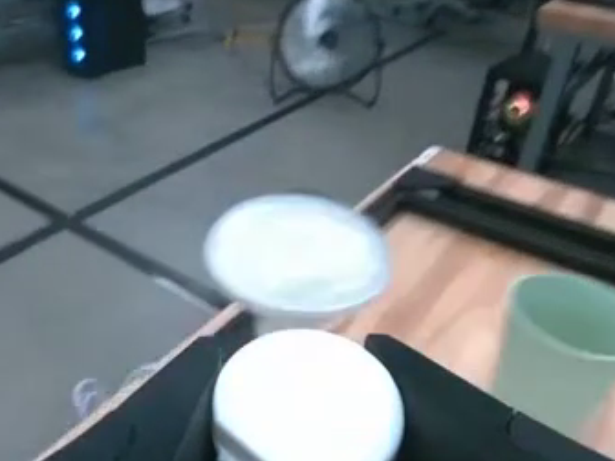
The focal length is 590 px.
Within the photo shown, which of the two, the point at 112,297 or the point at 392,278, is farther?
the point at 112,297

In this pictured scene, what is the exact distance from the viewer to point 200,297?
1830mm

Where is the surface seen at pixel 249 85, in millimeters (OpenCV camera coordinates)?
(-342, -839, 3457)

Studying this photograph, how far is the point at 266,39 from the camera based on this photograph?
164.98 inches

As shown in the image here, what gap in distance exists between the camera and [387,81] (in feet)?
11.971

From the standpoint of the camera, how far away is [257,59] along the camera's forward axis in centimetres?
384.6

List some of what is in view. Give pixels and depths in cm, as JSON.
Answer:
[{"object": "white cap", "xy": [308, 421], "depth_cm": 8.3}]

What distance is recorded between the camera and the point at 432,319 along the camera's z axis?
527 mm

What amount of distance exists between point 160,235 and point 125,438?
2.099 metres

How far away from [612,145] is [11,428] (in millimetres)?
2322

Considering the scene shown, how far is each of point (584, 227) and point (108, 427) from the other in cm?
65.5

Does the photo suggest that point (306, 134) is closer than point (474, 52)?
Yes

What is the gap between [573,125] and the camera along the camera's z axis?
254.5 cm

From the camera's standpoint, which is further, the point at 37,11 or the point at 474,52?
the point at 474,52

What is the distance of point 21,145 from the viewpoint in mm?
2605

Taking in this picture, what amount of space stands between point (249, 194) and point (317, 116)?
90.4 cm

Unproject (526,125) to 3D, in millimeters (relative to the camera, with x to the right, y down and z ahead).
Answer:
(758, -366, 2179)

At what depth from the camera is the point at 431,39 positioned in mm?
4484
